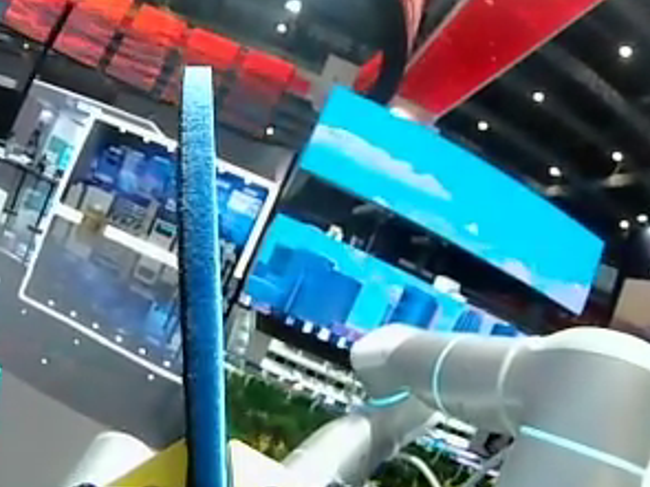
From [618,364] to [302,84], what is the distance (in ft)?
22.363

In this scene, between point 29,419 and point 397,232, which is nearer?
point 29,419

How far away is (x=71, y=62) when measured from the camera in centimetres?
586.1

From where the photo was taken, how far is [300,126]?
6.578 metres

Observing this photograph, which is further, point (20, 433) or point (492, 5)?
point (492, 5)

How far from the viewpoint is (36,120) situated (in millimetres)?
5589

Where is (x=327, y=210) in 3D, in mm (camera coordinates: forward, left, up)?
(2473, -13, 174)

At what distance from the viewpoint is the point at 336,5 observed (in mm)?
5576

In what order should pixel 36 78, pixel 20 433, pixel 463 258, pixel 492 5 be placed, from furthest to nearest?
pixel 36 78, pixel 492 5, pixel 463 258, pixel 20 433

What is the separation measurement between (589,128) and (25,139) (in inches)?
315.65

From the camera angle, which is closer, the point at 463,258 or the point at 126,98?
the point at 463,258

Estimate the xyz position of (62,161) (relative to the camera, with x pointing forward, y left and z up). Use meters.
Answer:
(5.644, 3.554, 1.191)

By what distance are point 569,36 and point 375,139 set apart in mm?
4058

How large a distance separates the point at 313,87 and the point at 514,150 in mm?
3257

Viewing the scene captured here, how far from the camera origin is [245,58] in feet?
21.323

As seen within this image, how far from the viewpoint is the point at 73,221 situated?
539.8 centimetres

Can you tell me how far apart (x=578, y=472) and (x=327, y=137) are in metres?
2.147

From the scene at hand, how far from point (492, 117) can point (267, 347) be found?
224.94 inches

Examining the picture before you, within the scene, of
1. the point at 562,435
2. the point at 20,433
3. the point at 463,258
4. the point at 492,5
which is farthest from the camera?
the point at 492,5

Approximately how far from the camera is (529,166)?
6926 mm

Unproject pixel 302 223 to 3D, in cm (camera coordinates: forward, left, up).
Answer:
(238.5, 11.2, 10.1)

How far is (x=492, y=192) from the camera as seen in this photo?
93.95 inches

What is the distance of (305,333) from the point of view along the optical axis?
2.375m
